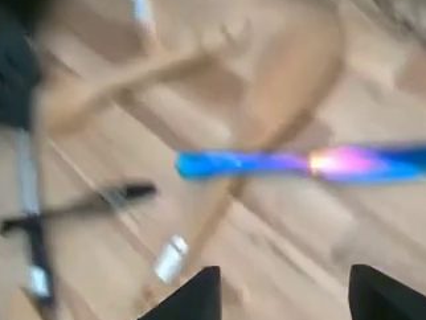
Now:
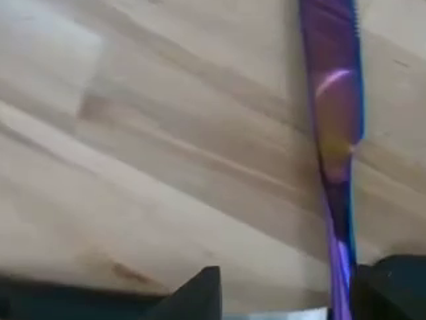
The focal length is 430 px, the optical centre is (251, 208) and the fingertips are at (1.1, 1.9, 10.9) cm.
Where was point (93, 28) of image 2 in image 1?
[351, 214]
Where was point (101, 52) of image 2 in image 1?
[352, 226]
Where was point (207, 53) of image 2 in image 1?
[417, 238]
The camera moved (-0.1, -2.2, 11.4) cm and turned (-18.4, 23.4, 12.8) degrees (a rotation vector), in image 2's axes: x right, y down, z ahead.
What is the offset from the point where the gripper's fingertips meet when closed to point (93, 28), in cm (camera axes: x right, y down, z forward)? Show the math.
Match in image 1: (351, 214)
Lens distortion: small
With the camera's turn undone = (351, 214) rotated by (18.4, -23.4, -12.8) degrees = (156, 68)
Disparity in x = 156 - 93 = 63 px
Pixels from centre = 156 - 251 = -95 px
Depth = (focal length × move right - pixels from centre × move ahead) / disparity = (430 × (-0.1) - (-95) × 11.4) / 63 = (-43 - (-1083)) / 63 = 1040 / 63 = 16.5 cm
Right of the camera = (x - centre x) × depth / focal length = (93 - 251) × 16.5 / 430 = -6.1 cm
Down from the camera = (y - centre y) × depth / focal length = (28 - 208) × 16.5 / 430 = -6.9 cm
From the fingertips = (right, down, depth) - fingertips = (-6.1, -6.9, 16.5) - (1.1, 1.9, 10.9) = (-7.2, -8.8, 5.6) cm
Would the fingertips close on that exact spot? no
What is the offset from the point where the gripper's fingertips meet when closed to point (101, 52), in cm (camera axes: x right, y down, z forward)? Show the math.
Match in image 1: (352, 226)
Lens distortion: small
With the camera's turn undone = (352, 226) rotated by (18.4, -23.4, -12.8) degrees = (159, 81)
Disparity in x = 159 - 101 = 58 px
Pixels from centre = 159 - 251 = -92 px
Depth = (focal length × move right - pixels from centre × move ahead) / disparity = (430 × (-0.1) - (-92) × 11.4) / 58 = (-43 - (-1048.8)) / 58 = 1005.8 / 58 = 17.3 cm
Right of the camera = (x - centre x) × depth / focal length = (101 - 251) × 17.3 / 430 = -6.0 cm
Down from the camera = (y - centre y) × depth / focal length = (52 - 208) × 17.3 / 430 = -6.3 cm
From the fingertips = (right, down, depth) - fingertips = (-6.0, -6.3, 17.3) - (1.1, 1.9, 10.9) = (-7.1, -8.2, 6.4) cm
Would the fingertips close on that exact spot? no
